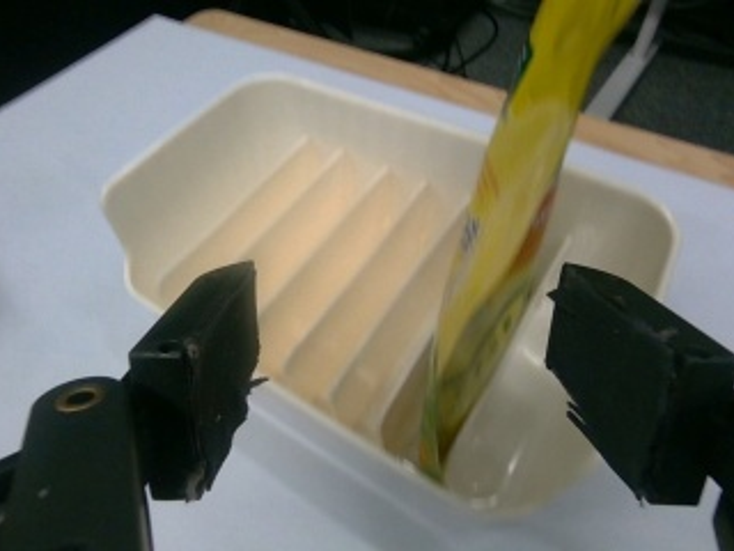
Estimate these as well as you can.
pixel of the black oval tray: black oval tray not visible
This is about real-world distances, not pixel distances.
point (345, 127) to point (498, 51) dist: 1603 millimetres
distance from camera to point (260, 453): 247 millimetres
